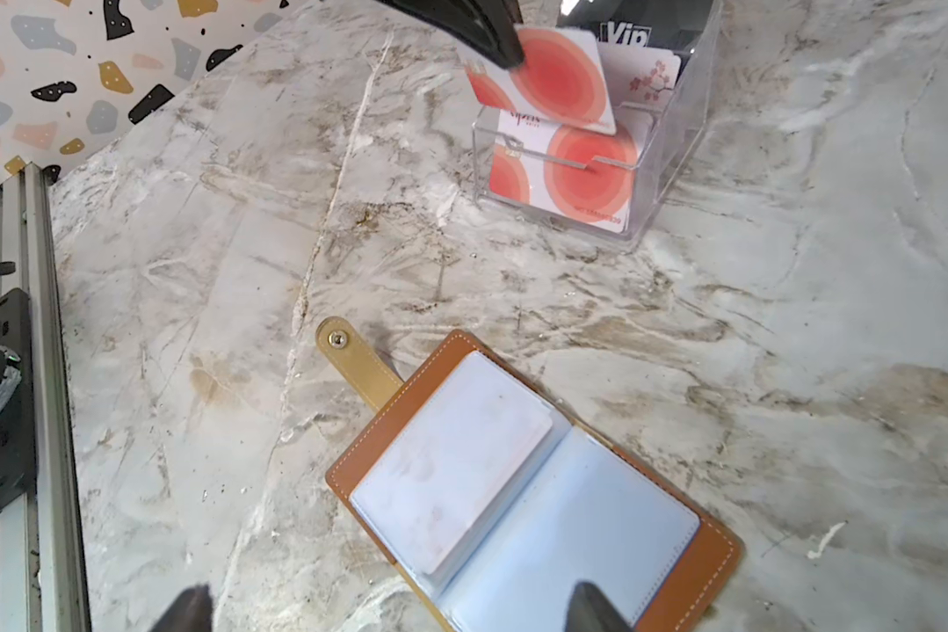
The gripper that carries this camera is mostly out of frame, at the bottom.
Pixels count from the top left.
Alignment to the red circle located at 561,81, two components please: lateral and vertical. I need it in meters.
0.086 metres right, 0.040 metres up
How far does the hand need to go straight ahead to be even with the red circle located at 561,81 (meters)?
approx. 0.227 metres
